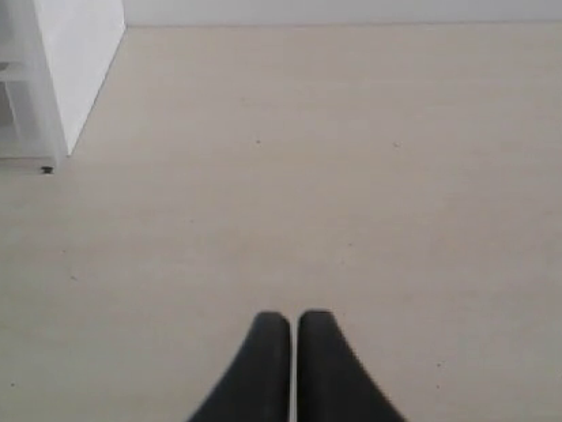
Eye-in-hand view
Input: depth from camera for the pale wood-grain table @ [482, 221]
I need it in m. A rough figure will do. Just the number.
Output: 0.42
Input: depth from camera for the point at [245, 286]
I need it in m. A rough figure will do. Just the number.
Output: 0.38
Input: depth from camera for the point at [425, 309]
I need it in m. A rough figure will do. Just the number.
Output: 0.36
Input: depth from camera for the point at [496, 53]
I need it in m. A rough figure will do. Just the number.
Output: 0.61
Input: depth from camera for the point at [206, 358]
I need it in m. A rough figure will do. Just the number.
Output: 0.34
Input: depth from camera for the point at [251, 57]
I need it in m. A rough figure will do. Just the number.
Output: 0.61
